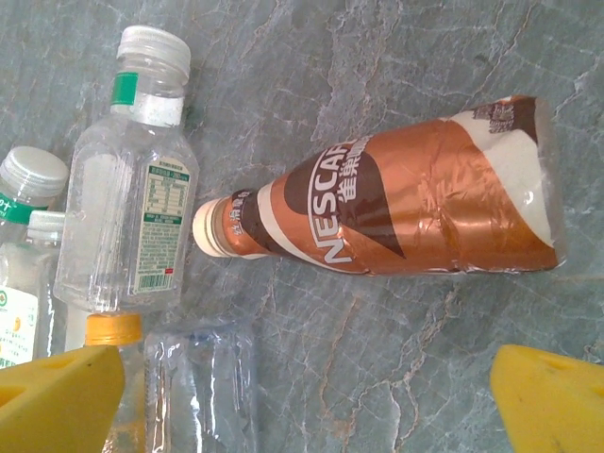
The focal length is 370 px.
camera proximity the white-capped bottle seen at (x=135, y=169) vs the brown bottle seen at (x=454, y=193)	The brown bottle
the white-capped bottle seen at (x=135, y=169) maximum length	15.8 cm
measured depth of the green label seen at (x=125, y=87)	20.6 cm
